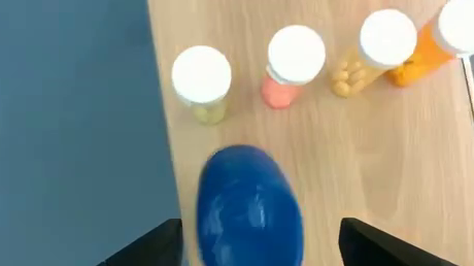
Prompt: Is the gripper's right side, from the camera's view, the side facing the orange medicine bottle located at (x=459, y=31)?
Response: yes

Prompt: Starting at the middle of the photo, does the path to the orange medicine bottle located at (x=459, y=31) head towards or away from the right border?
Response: towards

